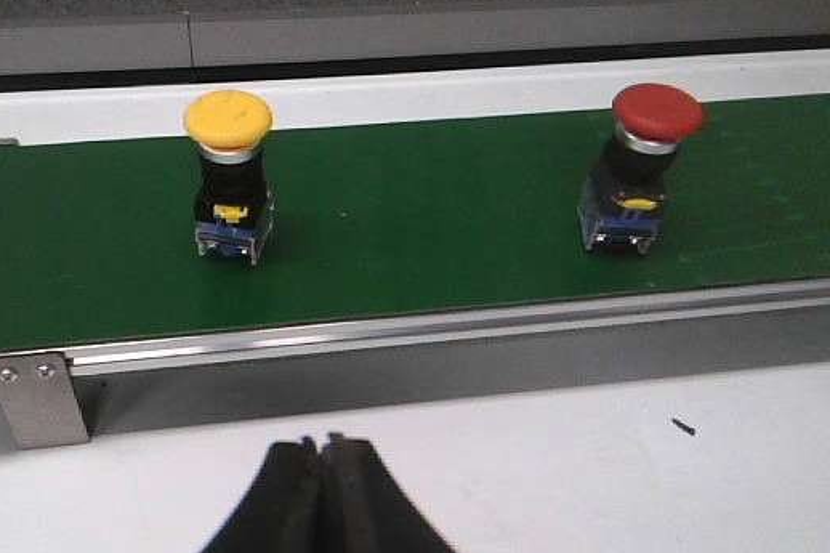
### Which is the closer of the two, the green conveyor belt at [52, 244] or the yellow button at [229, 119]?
The yellow button.

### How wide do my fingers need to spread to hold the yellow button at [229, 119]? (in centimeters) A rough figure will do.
Roughly 4 cm.

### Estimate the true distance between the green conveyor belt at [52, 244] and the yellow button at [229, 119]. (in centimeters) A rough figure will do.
Roughly 12 cm.

